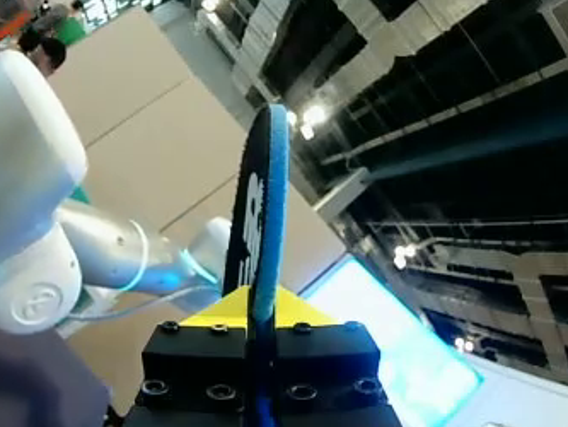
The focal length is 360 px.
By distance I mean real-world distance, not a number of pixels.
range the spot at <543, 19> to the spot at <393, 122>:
3.5m
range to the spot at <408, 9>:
4.0m
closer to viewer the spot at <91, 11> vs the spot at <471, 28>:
the spot at <471, 28>
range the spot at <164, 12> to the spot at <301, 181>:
5.6m
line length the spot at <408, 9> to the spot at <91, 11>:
6.5m
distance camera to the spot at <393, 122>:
6.2m
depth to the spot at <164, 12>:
7.8m
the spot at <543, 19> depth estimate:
2.9m
